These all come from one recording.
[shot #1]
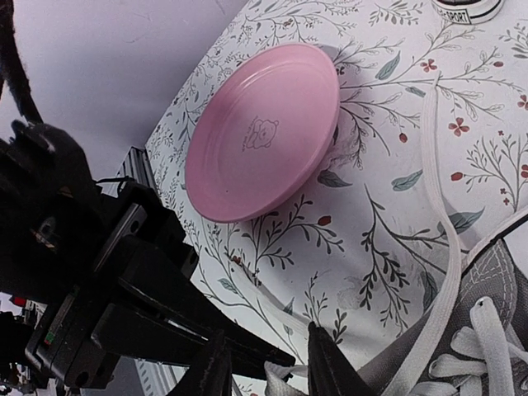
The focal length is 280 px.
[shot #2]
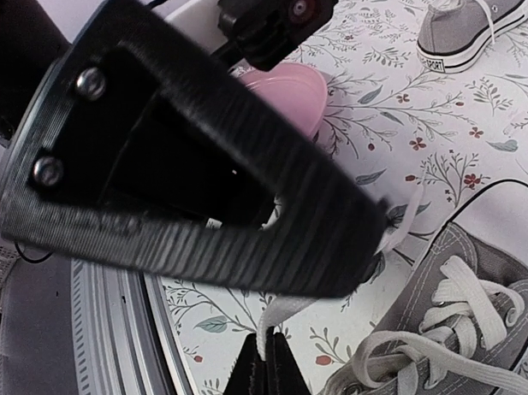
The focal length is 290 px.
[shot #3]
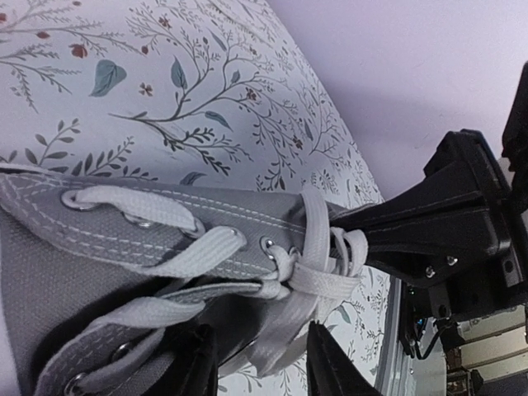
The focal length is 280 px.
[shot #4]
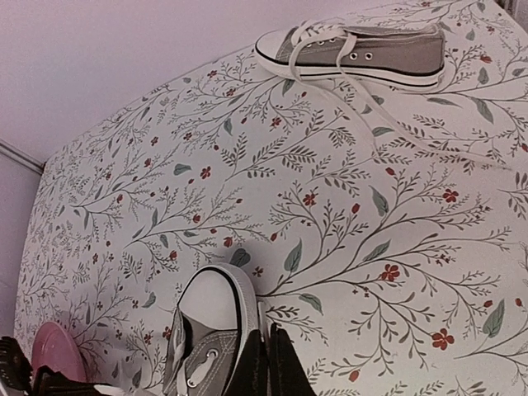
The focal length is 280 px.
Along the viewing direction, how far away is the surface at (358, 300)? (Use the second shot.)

7.1 inches.

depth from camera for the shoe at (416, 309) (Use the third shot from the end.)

4.8 inches.

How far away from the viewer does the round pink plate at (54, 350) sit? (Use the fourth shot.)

13.5 inches.

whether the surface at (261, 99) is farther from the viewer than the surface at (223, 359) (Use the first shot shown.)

Yes.

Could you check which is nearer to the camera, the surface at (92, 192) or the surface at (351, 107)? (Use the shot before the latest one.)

The surface at (92, 192).

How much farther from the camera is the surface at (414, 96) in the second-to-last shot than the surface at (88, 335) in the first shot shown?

15.4 inches.

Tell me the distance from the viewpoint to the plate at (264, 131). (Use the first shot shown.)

10.9 inches.

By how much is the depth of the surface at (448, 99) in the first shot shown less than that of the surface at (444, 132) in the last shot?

3.1 inches.

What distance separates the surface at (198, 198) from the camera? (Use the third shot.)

3.6 inches.

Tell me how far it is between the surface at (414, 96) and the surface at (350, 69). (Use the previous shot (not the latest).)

5.5 inches.

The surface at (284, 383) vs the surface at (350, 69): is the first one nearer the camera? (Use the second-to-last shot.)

Yes.

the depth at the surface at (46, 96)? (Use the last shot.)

18.2 inches.

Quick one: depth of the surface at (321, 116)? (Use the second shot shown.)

10.1 inches.

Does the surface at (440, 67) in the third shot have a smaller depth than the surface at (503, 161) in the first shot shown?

No.

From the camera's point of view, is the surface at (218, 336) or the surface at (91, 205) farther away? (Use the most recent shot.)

The surface at (91, 205).

